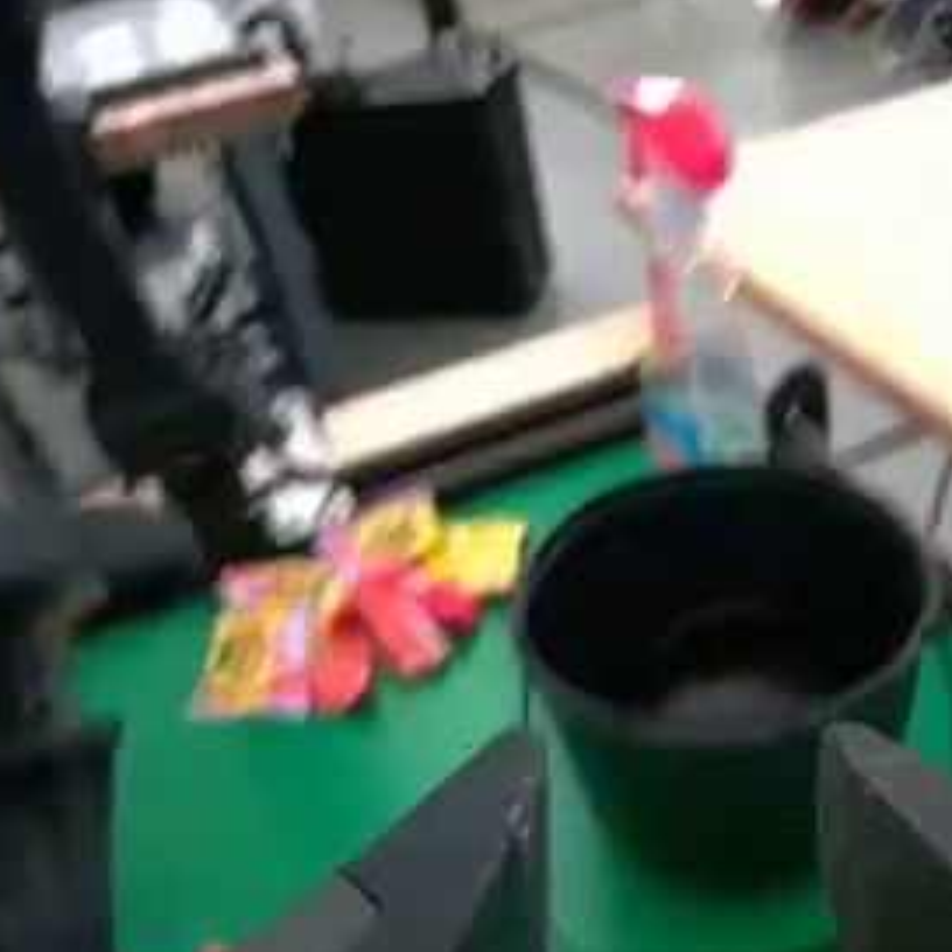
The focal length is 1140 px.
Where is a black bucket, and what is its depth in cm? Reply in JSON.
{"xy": [729, 593], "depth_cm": 57.7}
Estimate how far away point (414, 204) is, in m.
2.794
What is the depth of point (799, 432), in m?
0.765
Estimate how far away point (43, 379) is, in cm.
276.8
